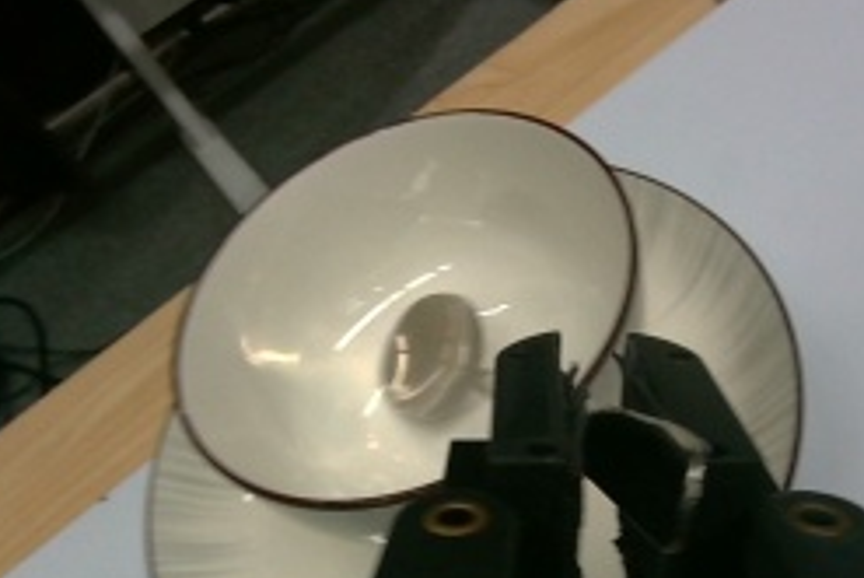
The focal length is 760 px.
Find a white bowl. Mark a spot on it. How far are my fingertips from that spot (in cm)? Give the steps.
Where the fingertips would meet: pixel (586, 425), depth ≈ 11.4 cm
White bowl: pixel (463, 208), depth ≈ 21.0 cm
Forward = object depth - fingertip depth = 21.0 - 11.4 = 9.6 cm
Right of the fingertips ≈ -2.6 cm
Down from the fingertips ≈ -5.3 cm
Total distance = √(forward² + right² + down²) = √(9.6² + (-2.6)² + (-5.3)²) = 11.3 cm
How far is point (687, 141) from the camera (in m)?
0.276
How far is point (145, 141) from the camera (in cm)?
167.4
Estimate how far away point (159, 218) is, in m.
1.503
